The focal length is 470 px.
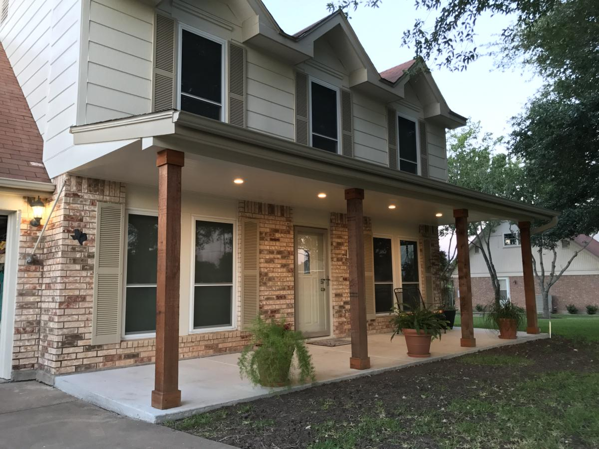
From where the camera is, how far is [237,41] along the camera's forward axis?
744 cm

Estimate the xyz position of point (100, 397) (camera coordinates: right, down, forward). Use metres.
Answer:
(-1.96, 1.70, 4.59)

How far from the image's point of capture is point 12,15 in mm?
8312

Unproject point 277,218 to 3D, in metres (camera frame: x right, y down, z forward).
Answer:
(-0.38, -0.11, 8.20)

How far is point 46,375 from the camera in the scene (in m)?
5.57

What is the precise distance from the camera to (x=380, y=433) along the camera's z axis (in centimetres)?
369

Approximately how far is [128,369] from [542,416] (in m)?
4.70

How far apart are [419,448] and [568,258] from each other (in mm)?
28145

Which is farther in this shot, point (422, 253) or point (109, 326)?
point (422, 253)

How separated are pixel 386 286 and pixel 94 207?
6.53 metres

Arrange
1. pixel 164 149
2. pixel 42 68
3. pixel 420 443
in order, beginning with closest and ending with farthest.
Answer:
pixel 420 443, pixel 164 149, pixel 42 68

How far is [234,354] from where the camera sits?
23.5ft

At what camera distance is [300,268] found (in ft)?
28.7

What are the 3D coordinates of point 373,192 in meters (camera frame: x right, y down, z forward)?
(1.11, -0.48, 7.04)

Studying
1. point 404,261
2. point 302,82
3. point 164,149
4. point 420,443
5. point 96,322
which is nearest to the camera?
point 420,443

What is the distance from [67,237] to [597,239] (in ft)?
109

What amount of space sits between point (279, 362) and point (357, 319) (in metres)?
1.59

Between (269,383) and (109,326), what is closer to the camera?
(269,383)

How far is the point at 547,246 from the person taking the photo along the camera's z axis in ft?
54.3

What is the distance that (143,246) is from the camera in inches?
260

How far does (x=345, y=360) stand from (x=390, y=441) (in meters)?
3.25

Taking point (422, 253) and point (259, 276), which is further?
point (422, 253)

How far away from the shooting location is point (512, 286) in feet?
94.1
